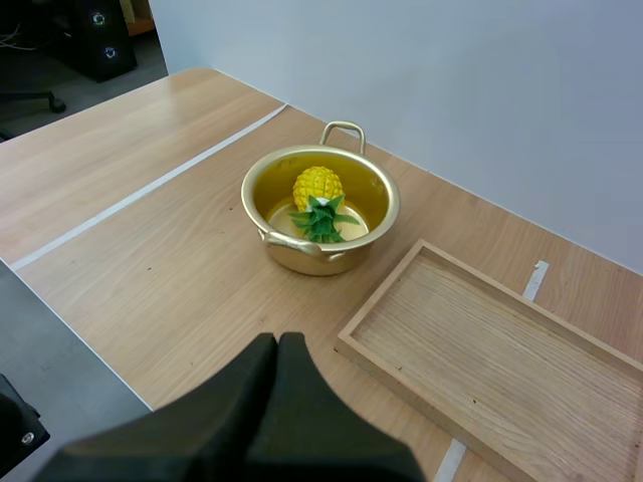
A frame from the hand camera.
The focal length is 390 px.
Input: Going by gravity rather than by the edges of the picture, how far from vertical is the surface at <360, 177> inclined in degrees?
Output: 11 degrees.
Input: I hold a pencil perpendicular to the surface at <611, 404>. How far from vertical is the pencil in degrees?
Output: 0 degrees.
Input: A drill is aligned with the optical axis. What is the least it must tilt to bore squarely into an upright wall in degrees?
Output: 48 degrees.
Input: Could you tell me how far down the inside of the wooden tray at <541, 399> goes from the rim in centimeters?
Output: 1.5 centimetres.
